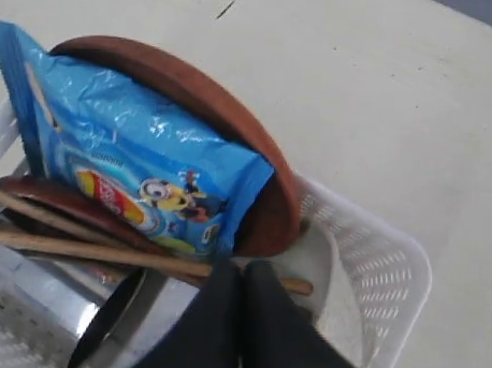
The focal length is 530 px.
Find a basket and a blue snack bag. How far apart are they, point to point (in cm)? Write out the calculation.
Basket: at (385, 263), depth ≈ 26.0 cm
Blue snack bag: at (103, 134), depth ≈ 22.7 cm
Offset in the image plane ≈ 14.4 cm
Depth offset = 26.0 - 22.7 = 3.3 cm
Distance = sqrt(offset in the image plane^2 + depth offset^2) = sqrt(14.4^2 + 3.3^2) = 14.8 cm
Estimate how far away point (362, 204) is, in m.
0.329
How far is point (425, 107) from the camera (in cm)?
34.3
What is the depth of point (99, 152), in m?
0.233
